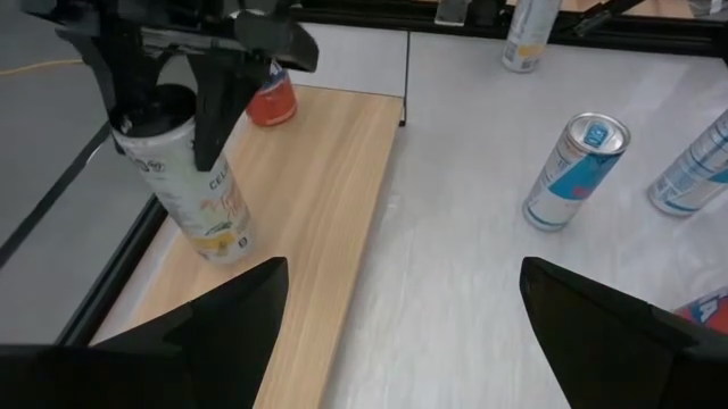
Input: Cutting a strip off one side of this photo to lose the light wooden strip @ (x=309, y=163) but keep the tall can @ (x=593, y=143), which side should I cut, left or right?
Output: left
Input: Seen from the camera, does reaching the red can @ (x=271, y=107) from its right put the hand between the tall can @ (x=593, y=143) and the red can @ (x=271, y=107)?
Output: yes
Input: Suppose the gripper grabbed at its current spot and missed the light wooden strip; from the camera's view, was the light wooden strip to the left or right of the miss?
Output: left
